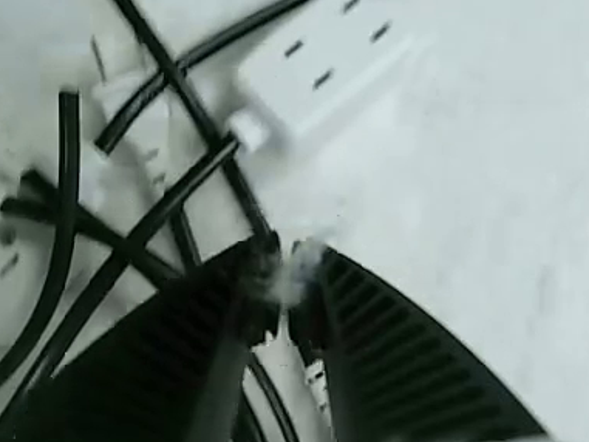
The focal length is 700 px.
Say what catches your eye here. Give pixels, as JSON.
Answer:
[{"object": "black cords", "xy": [150, 50]}]

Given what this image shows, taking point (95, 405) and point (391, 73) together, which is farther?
point (391, 73)

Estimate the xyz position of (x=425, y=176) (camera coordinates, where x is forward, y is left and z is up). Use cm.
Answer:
(20.9, -3.9, 1.3)

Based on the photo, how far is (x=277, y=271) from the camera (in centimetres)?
13.0

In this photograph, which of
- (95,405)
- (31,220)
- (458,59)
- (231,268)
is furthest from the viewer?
(458,59)

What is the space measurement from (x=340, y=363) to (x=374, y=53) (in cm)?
11.1

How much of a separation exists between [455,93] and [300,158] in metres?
0.052

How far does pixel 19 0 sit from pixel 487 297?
0.176 metres

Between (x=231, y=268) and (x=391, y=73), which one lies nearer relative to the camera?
(x=231, y=268)

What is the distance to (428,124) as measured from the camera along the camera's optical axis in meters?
0.211

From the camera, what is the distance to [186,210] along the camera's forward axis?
0.210 m

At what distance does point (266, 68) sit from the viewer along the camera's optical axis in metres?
0.192

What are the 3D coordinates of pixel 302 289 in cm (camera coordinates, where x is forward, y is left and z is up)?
(13.0, -0.1, -1.2)

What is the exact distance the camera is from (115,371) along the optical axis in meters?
0.101

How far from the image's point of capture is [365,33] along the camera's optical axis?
19.4 cm

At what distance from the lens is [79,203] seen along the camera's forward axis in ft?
0.627

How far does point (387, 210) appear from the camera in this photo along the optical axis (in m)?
0.208

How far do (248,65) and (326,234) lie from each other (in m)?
0.054
